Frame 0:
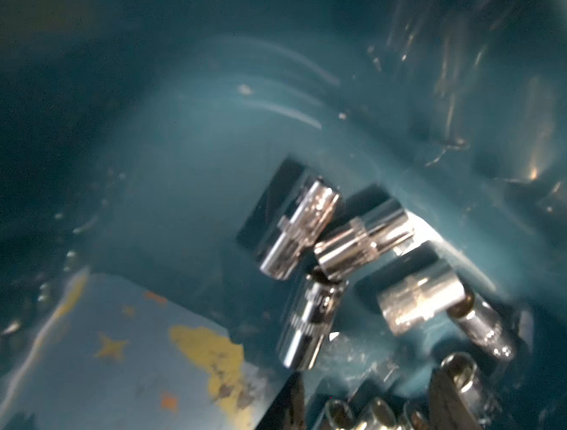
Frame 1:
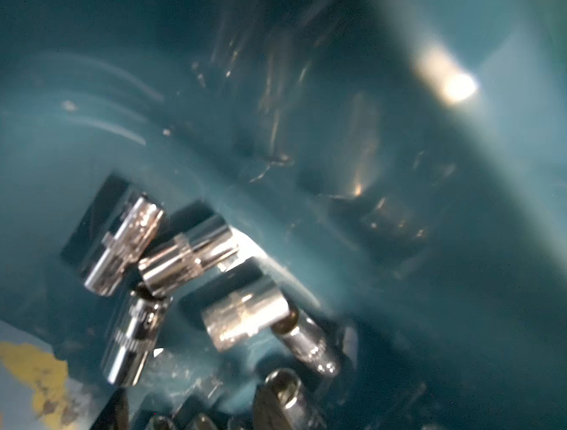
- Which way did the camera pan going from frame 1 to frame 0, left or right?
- Left
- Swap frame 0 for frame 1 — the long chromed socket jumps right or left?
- Left
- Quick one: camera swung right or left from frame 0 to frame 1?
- Right
